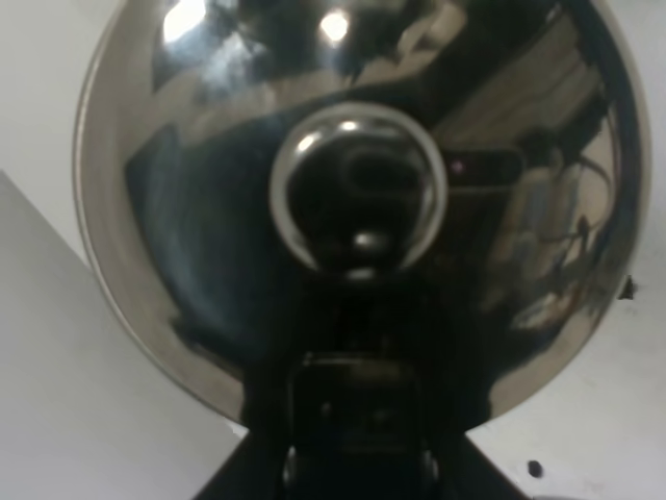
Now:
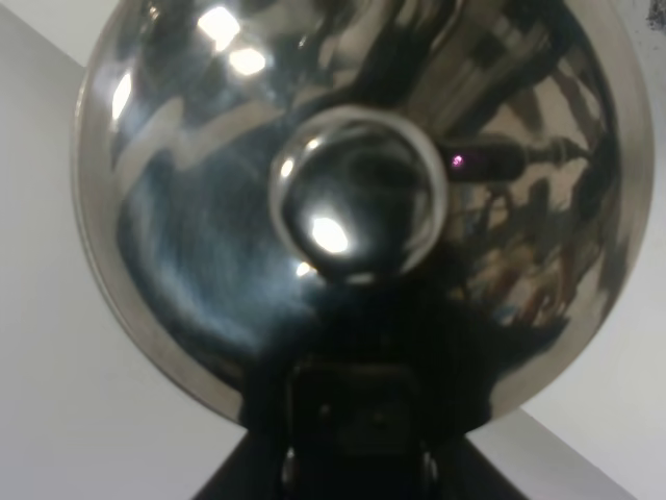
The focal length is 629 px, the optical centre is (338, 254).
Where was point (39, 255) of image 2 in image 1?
out of view
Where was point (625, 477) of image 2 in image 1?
out of view
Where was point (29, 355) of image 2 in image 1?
out of view
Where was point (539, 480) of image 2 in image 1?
out of view
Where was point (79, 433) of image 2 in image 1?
out of view
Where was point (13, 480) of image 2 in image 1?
out of view
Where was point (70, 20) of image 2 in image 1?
out of view
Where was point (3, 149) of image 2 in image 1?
out of view
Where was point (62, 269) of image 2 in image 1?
out of view
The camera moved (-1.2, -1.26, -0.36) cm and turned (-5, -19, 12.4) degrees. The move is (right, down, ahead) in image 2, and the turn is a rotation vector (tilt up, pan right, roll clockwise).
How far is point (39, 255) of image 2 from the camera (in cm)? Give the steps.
In image 1: out of view, so can't triangulate
Depth: about 44.8 cm
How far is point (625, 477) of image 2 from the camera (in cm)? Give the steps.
In image 1: out of view, so can't triangulate
Depth: about 44.4 cm
